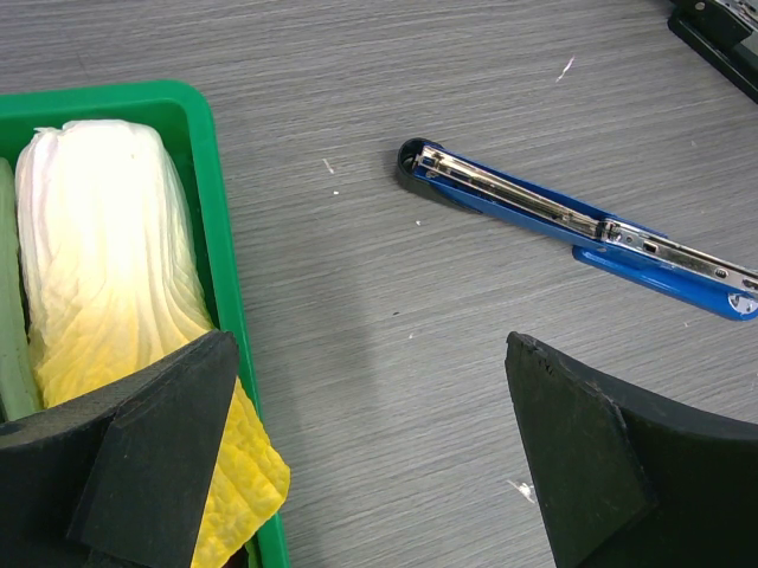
(1) Please say whether the green basket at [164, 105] lies to the right of the robot's hand.
Solution: No.
(2) Tell me how far into the scene the green basket sits, measured from the camera. Spell it out.
Solution: Twenty-two centimetres.
(3) Is the gripper going to be short of the cabbage at [114, 290] even after moving 3 centimetres in the direction it points?
Solution: Yes.
(4) How far from the camera would you say the blue stapler is? Spell it out.
Solution: Thirty centimetres.
(5) What lateral offset do the fingertips have to make up to be aligned with the cabbage at [114, 290]? Spell it out.
Solution: Eleven centimetres left.
(6) How far left or right should I steer the arm to line up with the blue stapler? Spell it out.
Solution: Fifteen centimetres right.
